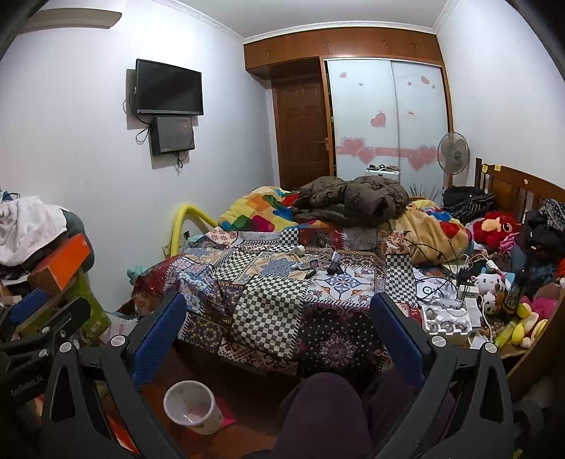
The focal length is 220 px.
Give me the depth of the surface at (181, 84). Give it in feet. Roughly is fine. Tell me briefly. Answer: 4ft from the camera.
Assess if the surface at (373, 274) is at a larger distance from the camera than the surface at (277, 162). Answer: No
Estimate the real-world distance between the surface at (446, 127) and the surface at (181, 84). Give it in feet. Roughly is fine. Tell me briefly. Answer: My estimate is 9ft.
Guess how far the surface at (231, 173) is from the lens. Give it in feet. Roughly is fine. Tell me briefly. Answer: Around 8ft.
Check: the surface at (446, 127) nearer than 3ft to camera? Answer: No
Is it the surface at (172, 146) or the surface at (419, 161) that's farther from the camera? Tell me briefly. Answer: The surface at (419, 161) is farther.
